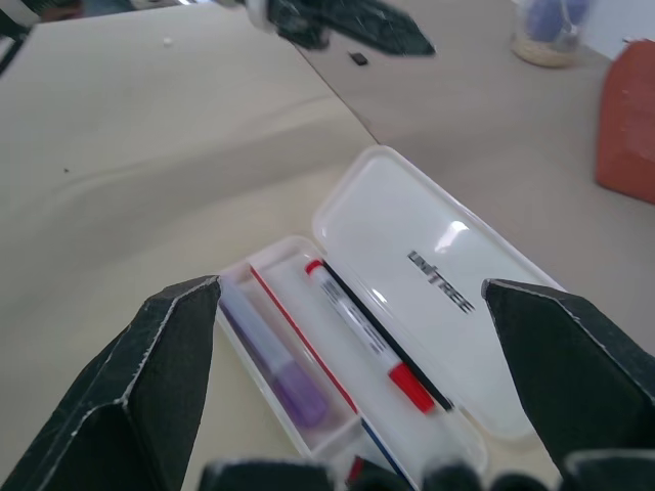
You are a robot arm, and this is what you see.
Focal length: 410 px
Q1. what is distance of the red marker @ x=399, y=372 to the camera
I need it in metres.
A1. Approximately 0.251 m.

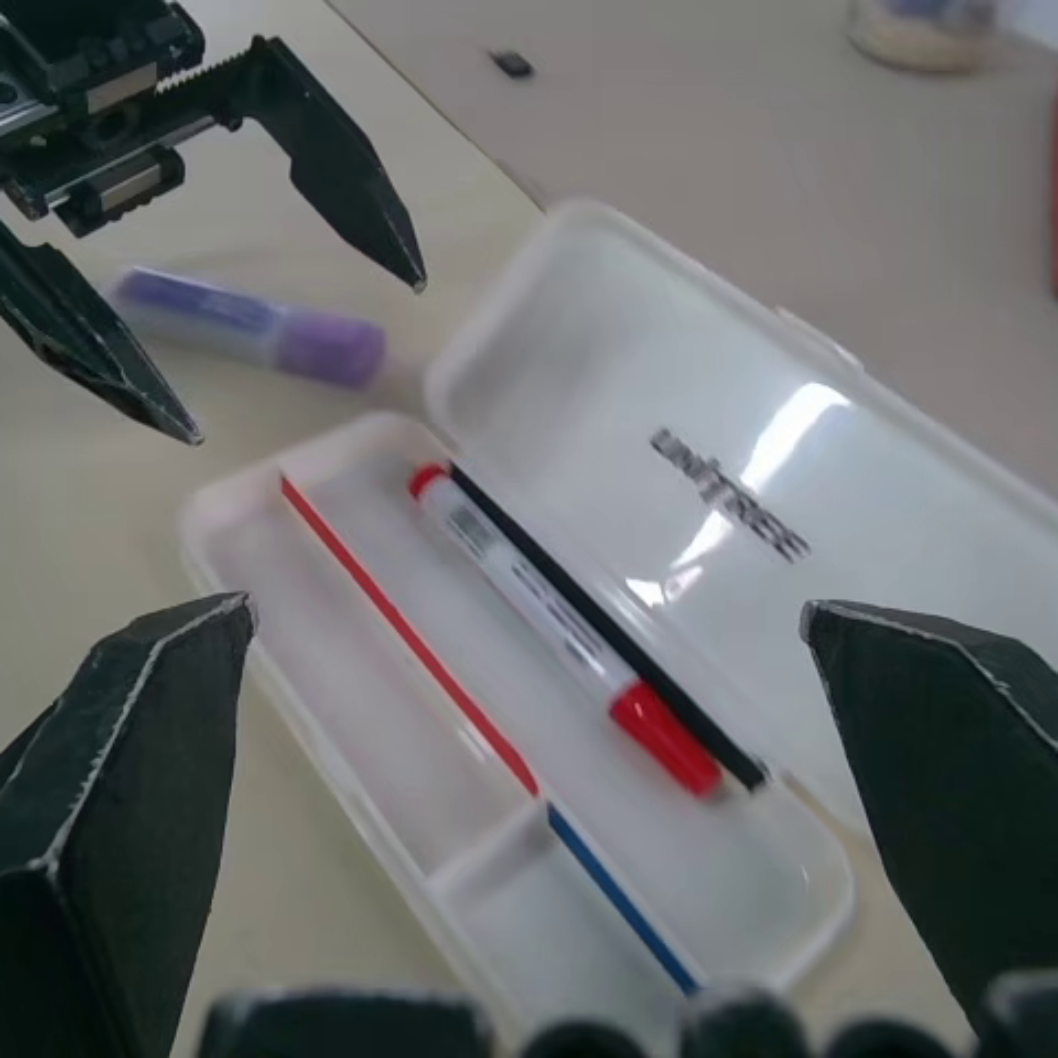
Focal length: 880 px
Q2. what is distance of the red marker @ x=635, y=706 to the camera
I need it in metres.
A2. Approximately 0.228 m.

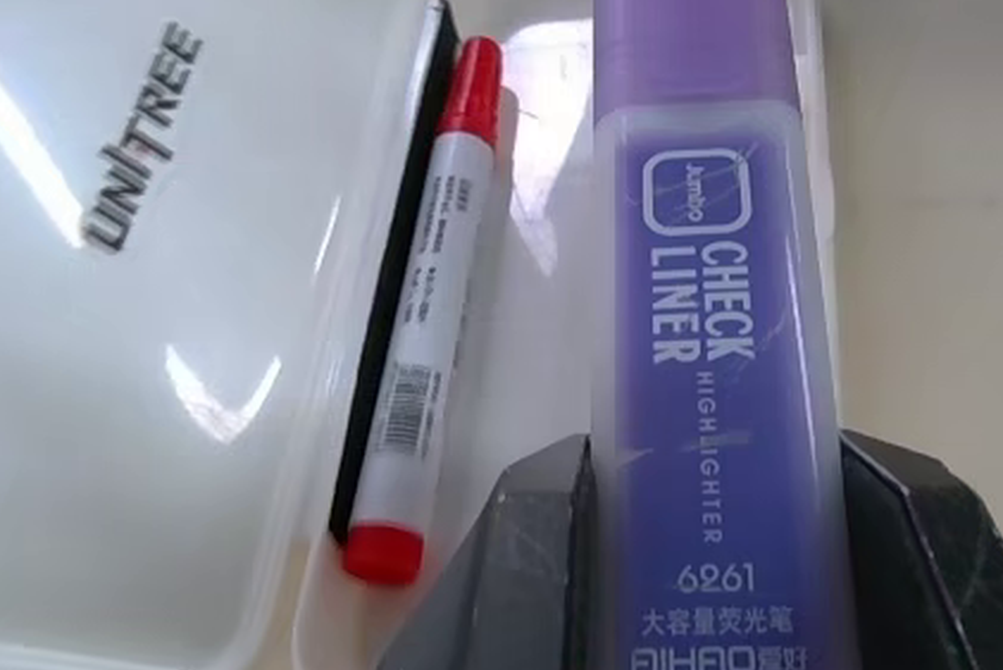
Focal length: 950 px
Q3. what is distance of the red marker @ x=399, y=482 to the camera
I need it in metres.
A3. Approximately 0.169 m.

